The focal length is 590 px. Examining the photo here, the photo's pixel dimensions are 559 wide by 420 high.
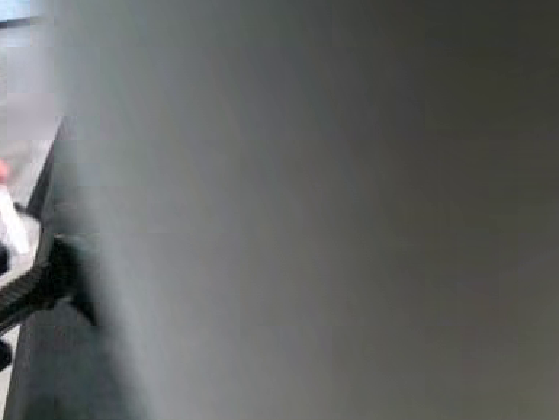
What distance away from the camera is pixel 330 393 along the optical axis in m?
0.053

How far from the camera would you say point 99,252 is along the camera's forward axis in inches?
2.29

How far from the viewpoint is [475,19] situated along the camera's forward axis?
0.125 feet

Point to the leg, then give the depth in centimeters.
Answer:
[405, 210], 4.5 centimeters

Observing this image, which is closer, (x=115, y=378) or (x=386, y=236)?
(x=386, y=236)

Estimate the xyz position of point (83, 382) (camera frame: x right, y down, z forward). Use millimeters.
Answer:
(-59, 52, 184)

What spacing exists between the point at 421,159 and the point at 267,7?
0.015 m

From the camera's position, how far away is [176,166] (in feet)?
0.158

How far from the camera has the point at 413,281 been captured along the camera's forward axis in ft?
0.154

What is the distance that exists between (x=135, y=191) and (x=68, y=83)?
0.033ft

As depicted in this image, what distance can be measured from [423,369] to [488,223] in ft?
0.049

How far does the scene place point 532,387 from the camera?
0.164 ft

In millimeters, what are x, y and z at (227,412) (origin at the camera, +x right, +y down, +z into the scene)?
(-5, 20, 58)

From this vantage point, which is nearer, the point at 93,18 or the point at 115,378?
the point at 93,18

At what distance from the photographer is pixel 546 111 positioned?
0.040 metres

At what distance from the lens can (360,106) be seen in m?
0.042

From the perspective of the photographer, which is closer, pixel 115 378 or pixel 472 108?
pixel 472 108

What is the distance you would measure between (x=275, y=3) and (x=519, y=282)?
0.093 ft
